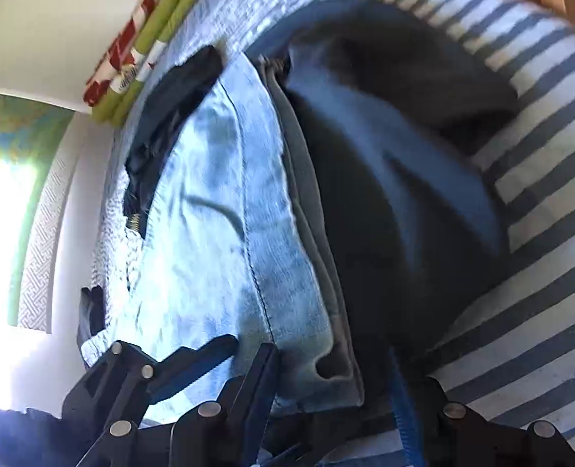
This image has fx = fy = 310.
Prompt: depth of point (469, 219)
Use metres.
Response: 0.105 m

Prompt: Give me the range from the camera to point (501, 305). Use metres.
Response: 0.115 m

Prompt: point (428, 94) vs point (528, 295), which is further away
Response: point (428, 94)

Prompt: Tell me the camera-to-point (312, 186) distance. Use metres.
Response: 0.133 m

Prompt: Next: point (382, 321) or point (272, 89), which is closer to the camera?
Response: point (382, 321)

